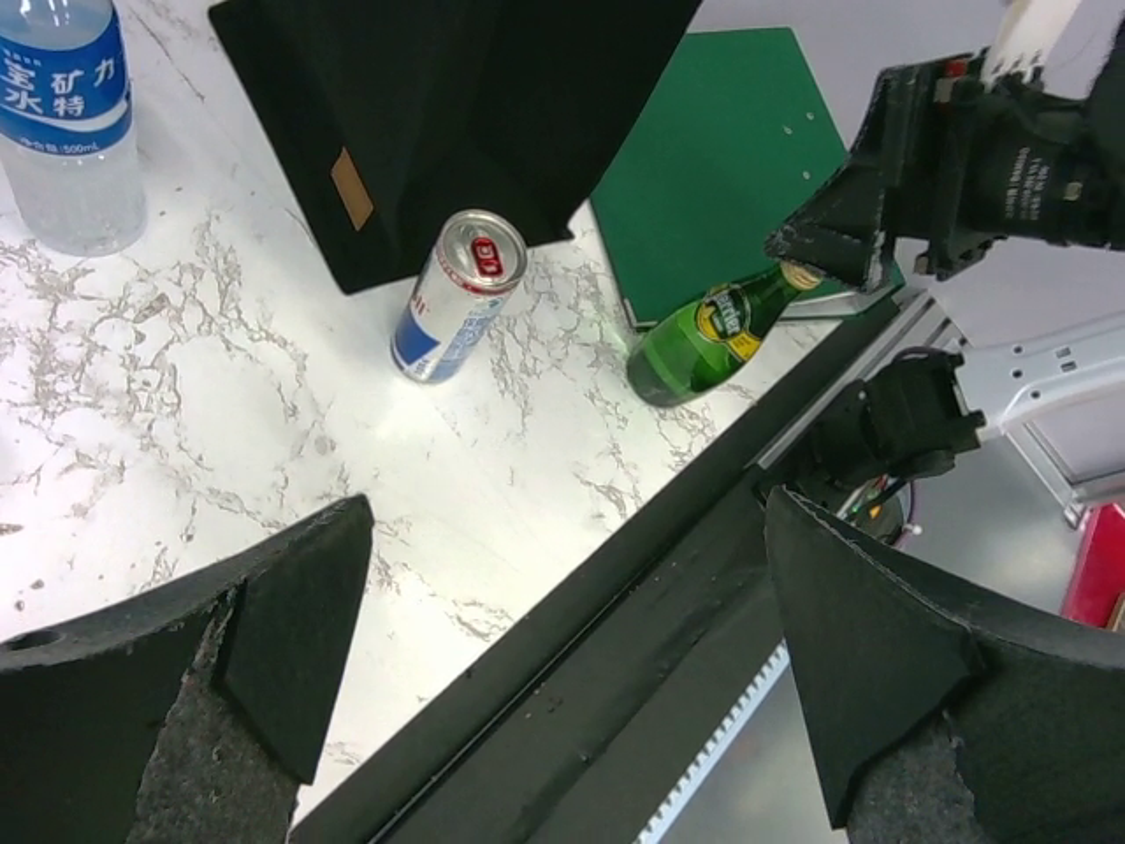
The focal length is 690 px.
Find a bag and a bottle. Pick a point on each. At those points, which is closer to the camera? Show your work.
Bag: at (408, 113), depth ≈ 38.5 cm
Bottle: at (716, 333), depth ≈ 47.7 cm
Depths: 38.5 < 47.7
Closer to the camera: bag
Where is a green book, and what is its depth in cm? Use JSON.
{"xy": [732, 141], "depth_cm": 66.5}
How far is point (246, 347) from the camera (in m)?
0.443
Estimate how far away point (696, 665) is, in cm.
49.8
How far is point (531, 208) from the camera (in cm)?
56.9
